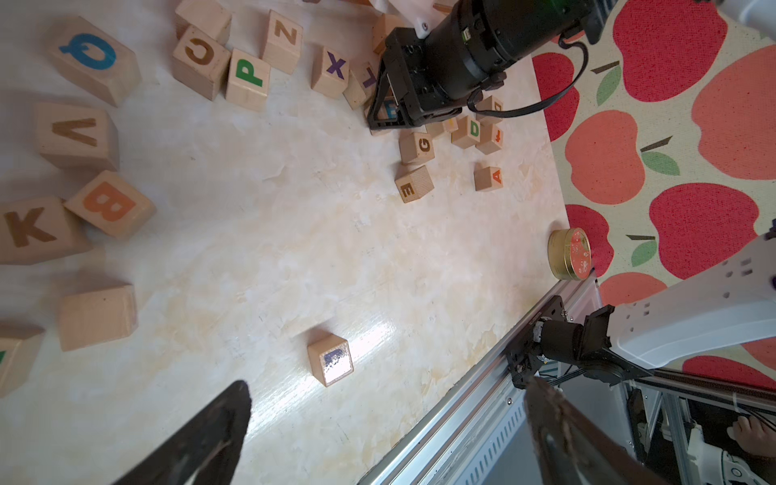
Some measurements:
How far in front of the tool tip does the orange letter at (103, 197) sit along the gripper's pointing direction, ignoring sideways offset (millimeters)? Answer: Roughly 97 mm
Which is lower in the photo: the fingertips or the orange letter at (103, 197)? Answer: The fingertips
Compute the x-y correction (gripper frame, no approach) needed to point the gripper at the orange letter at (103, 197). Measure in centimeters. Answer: 17.1 cm left and 3.3 cm up
